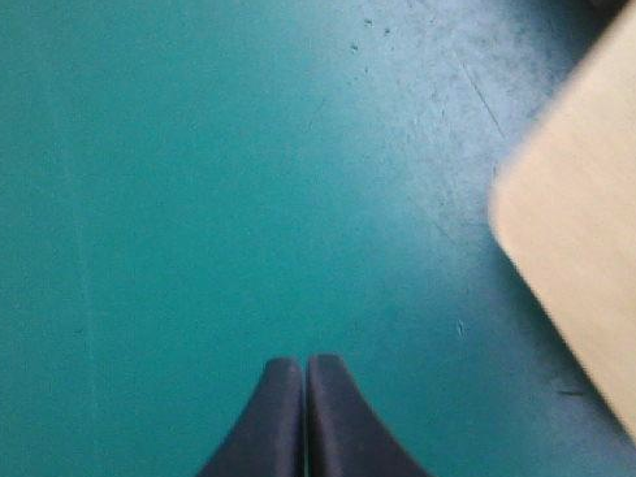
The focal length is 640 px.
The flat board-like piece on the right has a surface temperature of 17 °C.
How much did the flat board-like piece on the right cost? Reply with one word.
Unknown
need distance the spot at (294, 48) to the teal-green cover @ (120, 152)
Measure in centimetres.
Approximately 10.7 centimeters
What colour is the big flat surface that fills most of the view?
Teal green
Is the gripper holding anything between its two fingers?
No, there is nothing between the gripper's fingers.
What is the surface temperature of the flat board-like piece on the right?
17 °C
